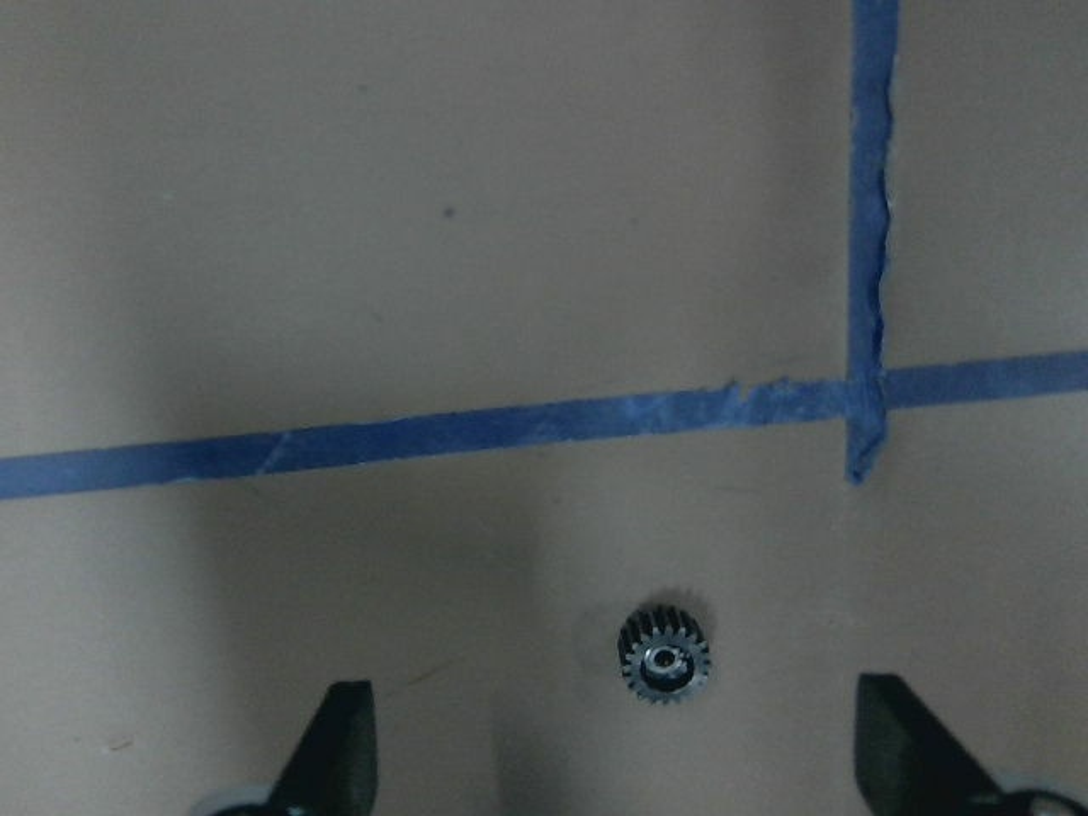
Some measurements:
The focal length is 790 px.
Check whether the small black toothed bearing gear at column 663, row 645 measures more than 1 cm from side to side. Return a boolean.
true
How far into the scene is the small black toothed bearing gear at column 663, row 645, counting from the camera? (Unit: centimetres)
19.3 cm
